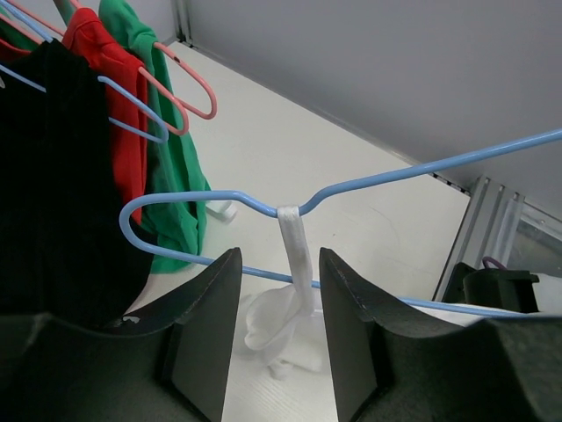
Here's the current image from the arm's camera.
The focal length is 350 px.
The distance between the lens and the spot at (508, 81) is 53.1 centimeters.
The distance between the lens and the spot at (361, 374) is 7.4 centimeters.
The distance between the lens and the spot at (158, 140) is 26.6 centimeters.
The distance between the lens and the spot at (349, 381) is 8.7 centimeters.
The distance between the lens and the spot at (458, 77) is 56.6 centimeters.
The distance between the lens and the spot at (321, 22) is 62.1 centimeters.
